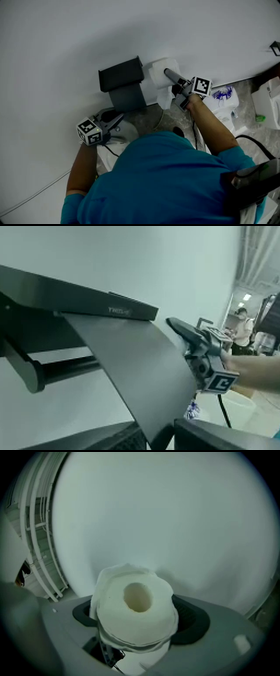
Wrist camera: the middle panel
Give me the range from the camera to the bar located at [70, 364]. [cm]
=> Its depth is about 16.7 centimeters.
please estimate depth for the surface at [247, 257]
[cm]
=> I'd estimate 240.4 centimeters.
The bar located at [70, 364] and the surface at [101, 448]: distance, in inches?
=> approx 4.5 inches
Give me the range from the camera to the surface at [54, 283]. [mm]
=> The surface at [54, 283] sits about 117 millimeters away.
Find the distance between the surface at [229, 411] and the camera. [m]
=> About 1.531 meters.
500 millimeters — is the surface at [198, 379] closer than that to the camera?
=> yes
